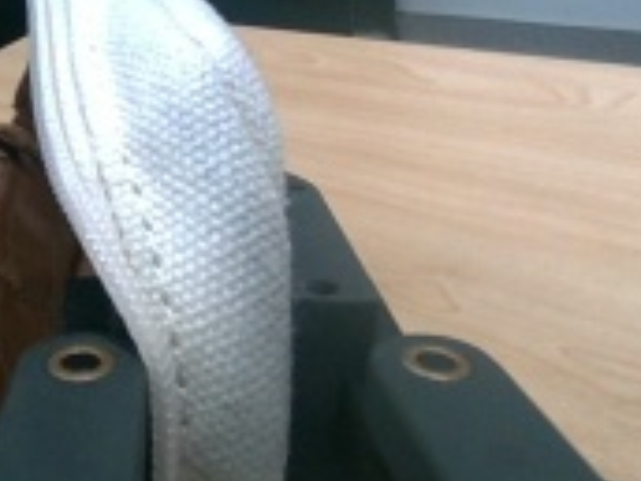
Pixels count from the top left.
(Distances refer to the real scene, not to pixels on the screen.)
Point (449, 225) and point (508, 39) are 66.3 in apart.
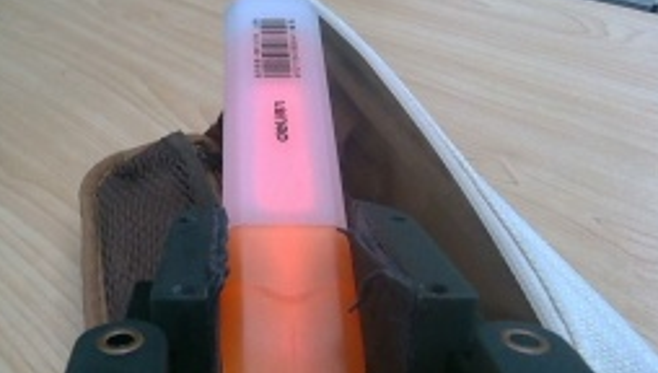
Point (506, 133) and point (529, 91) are 1.8 in apart.
